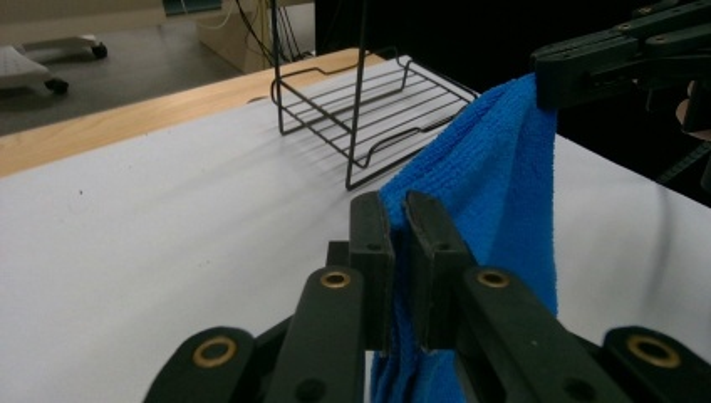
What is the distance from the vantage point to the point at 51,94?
55.89 inches

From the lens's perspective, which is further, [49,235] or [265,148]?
[265,148]

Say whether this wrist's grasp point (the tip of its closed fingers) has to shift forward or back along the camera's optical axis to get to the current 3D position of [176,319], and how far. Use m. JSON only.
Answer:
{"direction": "forward", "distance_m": 0.117}

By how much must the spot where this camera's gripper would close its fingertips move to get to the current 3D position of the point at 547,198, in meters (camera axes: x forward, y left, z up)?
(0.054, -0.079, 0.009)

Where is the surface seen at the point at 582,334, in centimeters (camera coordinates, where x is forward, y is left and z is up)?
(26.0, -16.3, -9.6)

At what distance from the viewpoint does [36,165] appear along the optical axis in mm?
336

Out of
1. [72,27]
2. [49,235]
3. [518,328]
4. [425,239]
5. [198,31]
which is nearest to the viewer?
[518,328]

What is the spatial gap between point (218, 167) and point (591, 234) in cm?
35.3

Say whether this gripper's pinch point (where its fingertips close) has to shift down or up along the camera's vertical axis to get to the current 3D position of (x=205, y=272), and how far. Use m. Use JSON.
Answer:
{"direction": "down", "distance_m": 0.043}

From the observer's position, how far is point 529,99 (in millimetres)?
164

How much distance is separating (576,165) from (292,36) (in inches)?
61.66

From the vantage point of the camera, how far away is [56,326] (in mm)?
218

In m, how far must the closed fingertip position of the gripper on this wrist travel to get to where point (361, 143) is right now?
0.29

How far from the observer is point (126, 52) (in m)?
1.73

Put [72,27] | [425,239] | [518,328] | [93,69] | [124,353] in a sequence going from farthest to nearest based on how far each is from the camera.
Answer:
[93,69]
[72,27]
[124,353]
[425,239]
[518,328]

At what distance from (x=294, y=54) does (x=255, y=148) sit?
156.0 cm

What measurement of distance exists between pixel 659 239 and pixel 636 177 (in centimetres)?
10.2

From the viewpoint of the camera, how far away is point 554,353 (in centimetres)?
4.4

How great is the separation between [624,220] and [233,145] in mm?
395

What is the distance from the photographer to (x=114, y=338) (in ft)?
0.71

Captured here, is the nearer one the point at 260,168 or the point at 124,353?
the point at 124,353

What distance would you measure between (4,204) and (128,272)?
12.6 cm

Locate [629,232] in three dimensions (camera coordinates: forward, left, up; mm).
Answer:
(345, -261, -29)

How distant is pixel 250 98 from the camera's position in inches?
18.47

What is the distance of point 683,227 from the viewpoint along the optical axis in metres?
0.36

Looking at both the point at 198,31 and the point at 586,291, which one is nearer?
the point at 586,291

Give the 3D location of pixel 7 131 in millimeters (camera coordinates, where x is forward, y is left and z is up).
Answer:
(1250, 1204, 242)
